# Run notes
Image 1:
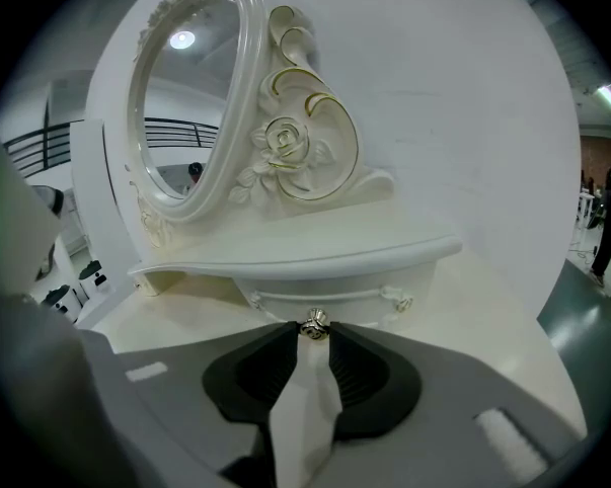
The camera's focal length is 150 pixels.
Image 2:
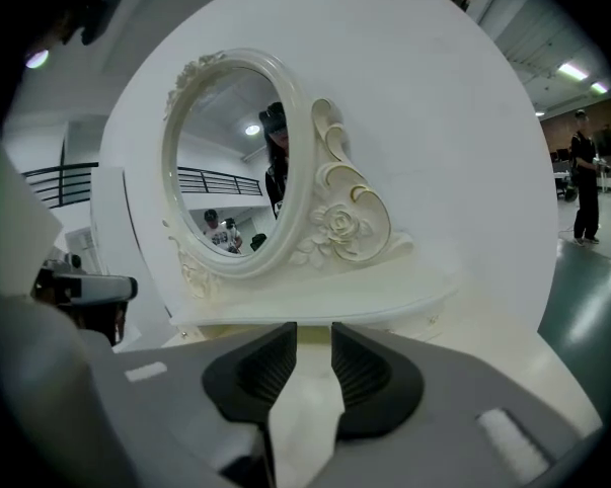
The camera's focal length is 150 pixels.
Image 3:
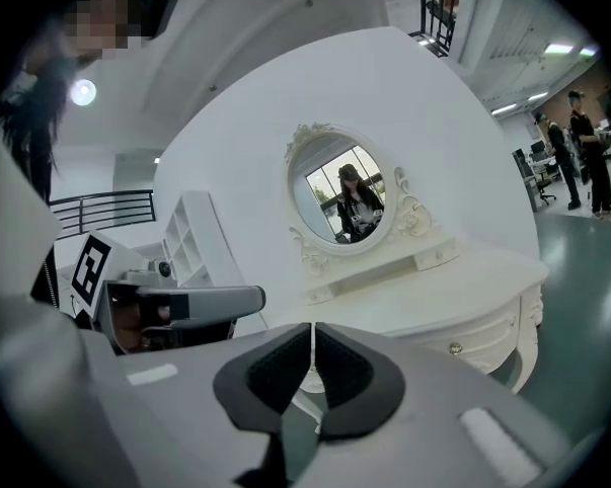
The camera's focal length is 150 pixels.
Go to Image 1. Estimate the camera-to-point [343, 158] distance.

Approximately 161 mm

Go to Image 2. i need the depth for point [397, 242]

Approximately 249 mm

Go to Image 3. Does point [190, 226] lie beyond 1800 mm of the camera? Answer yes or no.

No

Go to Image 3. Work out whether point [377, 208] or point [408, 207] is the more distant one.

Point [377, 208]

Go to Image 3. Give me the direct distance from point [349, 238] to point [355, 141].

Approximately 460 mm

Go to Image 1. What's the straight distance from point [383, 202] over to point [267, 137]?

Approximately 168 mm

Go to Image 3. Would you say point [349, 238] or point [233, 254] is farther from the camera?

Point [233, 254]

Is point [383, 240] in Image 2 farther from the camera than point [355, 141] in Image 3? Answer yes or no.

No

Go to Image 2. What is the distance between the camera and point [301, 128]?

Approximately 239 mm

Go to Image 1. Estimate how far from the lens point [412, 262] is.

Approximately 68 mm

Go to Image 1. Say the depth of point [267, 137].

Approximately 170 mm

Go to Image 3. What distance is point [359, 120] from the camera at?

Approximately 561 mm

